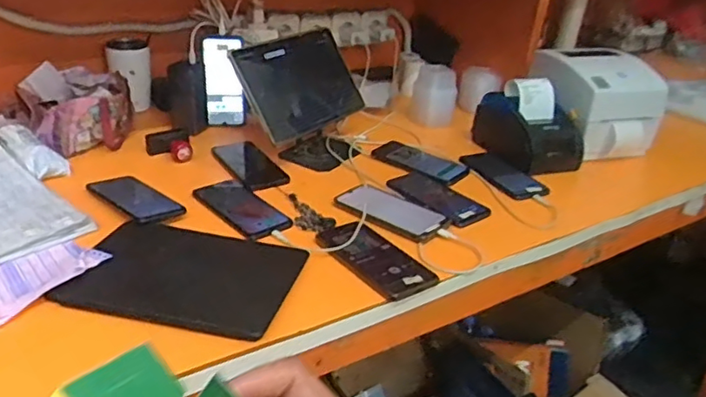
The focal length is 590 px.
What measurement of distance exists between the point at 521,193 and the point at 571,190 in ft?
0.673

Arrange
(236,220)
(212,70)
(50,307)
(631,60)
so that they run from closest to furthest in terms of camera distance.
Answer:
(50,307)
(236,220)
(631,60)
(212,70)

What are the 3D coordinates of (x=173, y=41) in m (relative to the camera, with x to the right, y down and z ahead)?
(-0.363, -0.317, 1.201)

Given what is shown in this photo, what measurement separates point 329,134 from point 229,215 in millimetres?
324

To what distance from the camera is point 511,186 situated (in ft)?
3.136

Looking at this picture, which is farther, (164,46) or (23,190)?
(164,46)

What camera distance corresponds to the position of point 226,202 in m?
0.890

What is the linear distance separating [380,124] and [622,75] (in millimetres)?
457

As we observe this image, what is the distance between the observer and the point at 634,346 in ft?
4.894

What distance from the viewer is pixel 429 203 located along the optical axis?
89.8 cm

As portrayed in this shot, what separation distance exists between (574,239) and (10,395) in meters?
0.719

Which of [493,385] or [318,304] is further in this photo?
[493,385]

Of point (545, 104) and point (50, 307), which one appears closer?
point (50, 307)

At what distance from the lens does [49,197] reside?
84.8 centimetres

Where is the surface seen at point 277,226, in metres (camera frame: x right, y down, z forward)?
(-0.105, 0.039, 0.830)

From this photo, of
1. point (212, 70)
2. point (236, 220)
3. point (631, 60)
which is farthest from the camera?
point (212, 70)

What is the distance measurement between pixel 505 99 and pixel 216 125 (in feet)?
1.815

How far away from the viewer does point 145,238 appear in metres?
0.763

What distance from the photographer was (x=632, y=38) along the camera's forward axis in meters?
1.752

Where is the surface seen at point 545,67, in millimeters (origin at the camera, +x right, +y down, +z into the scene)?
(360, -244, 1109)

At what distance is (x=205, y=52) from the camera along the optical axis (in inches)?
44.32

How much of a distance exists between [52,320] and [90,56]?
26.95 inches

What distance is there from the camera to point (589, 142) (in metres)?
1.030
